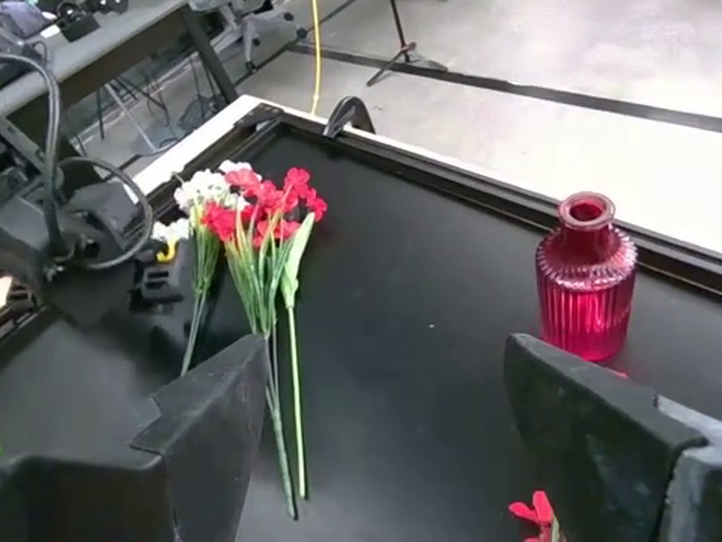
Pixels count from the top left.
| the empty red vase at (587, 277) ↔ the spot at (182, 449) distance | 284 millimeters |
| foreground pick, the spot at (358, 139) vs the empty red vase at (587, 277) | the empty red vase at (587, 277) |
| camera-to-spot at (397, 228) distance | 506 millimeters |
